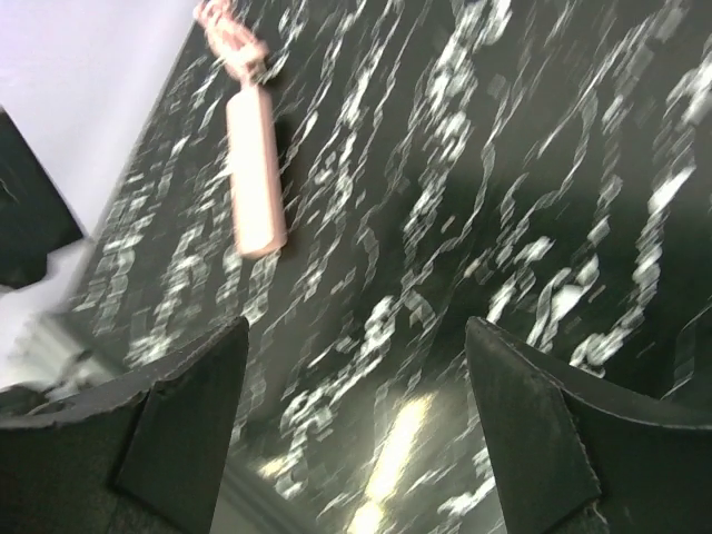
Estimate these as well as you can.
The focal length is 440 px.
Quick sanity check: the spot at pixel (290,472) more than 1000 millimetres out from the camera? no
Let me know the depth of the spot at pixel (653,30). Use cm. Depth: 36.8 centimetres.
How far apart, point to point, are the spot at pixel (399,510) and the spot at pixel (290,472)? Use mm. Best guess: 113 millimetres.
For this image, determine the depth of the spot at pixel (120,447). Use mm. Depth: 71 millimetres.
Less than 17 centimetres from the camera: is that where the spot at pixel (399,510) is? no
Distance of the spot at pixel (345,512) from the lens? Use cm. Close to 37.5 centimetres.
